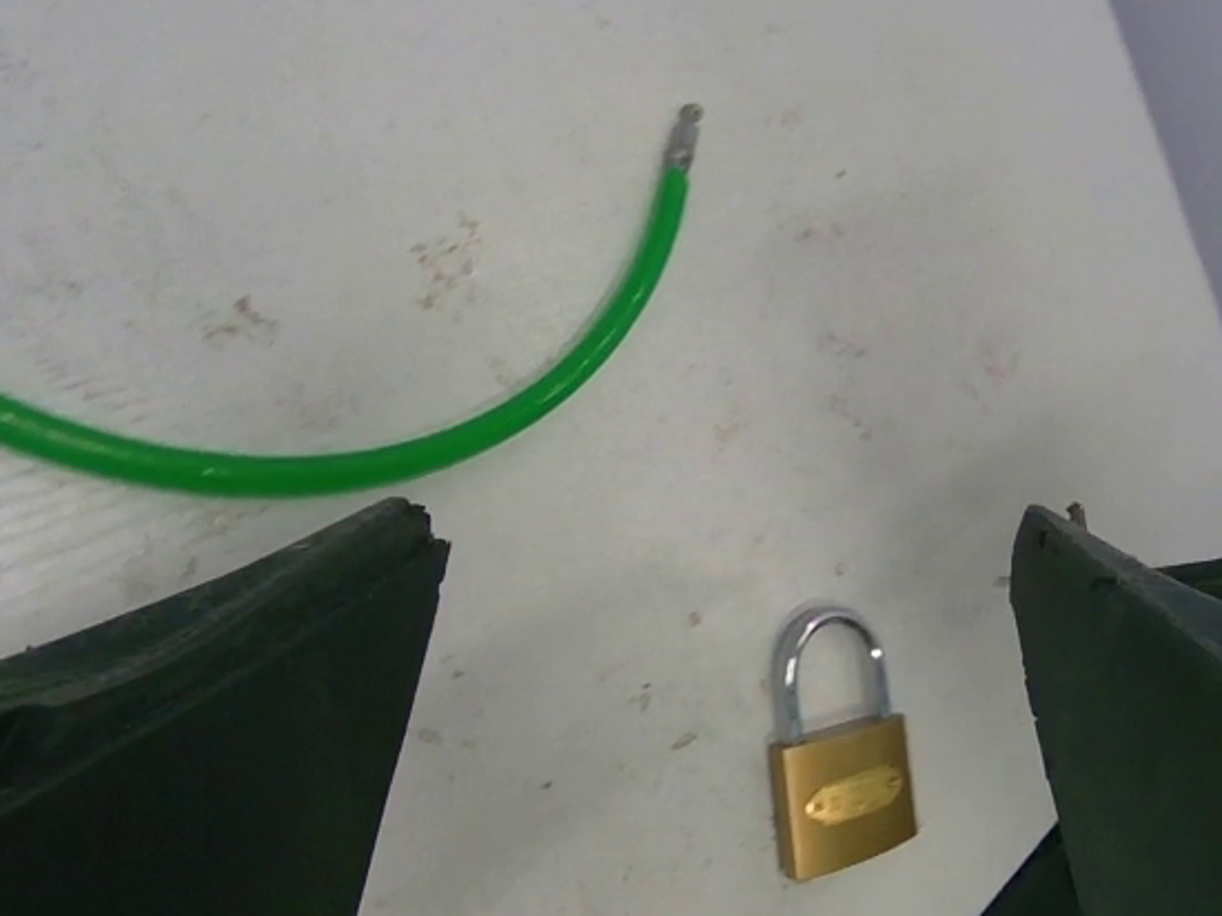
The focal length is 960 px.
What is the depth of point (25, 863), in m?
0.067
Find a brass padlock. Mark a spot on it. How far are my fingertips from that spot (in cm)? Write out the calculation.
Where the fingertips would meet: pixel (715, 520), depth ≈ 14.9 cm
Brass padlock: pixel (841, 766), depth ≈ 38.3 cm
Forward = object depth - fingertip depth = 38.3 - 14.9 = 23.4 cm
Right of the fingertips ≈ 4.2 cm
Down from the fingertips ≈ 12.5 cm
Total distance = sqrt(forward^2 + right^2 + down^2) = sqrt(23.4^2 + 4.2^2 + 12.5^2) = 26.9 cm
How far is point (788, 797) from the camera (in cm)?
36.9
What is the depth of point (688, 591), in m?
0.369
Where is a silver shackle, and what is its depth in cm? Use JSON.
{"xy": [810, 619], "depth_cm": 39.6}
